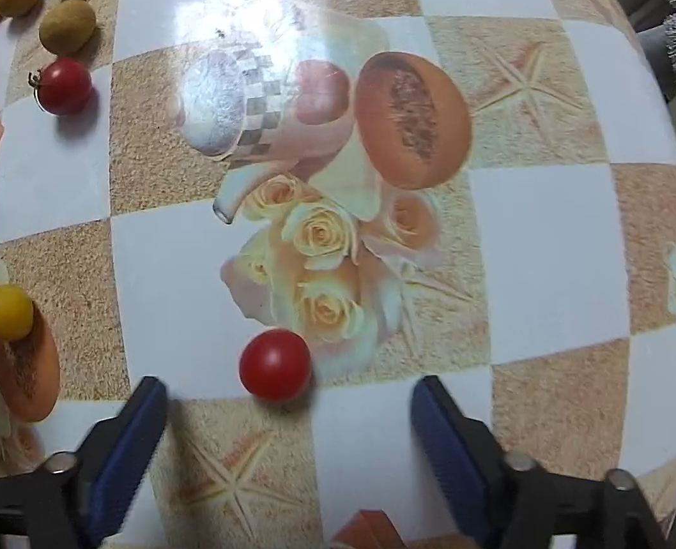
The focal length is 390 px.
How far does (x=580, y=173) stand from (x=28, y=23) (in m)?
0.262

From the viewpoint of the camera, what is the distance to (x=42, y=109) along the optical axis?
111mm

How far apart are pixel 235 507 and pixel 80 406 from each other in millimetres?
70

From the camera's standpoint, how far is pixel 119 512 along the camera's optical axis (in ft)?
0.213

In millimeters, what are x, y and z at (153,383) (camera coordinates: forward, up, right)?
(104, -32, -54)

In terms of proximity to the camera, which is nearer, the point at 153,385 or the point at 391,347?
the point at 153,385

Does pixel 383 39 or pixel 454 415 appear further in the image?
pixel 383 39

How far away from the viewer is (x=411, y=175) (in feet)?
0.418

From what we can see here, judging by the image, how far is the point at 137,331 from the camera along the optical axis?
0.400 ft

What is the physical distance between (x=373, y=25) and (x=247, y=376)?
0.437 ft

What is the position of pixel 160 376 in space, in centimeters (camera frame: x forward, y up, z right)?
(12.2, -3.5, -6.0)

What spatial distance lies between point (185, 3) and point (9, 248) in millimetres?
126

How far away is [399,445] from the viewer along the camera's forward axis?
0.125 metres

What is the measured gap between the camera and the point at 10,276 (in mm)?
119

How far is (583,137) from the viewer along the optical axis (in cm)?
12.6

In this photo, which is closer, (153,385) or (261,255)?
(153,385)

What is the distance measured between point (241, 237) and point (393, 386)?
0.230 feet

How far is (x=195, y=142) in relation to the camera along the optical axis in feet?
0.409

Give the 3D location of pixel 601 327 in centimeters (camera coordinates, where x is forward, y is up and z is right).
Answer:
(12.5, -1.9, 10.2)

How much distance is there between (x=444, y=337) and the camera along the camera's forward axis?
4.96 inches

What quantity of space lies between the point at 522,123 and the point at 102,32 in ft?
0.576
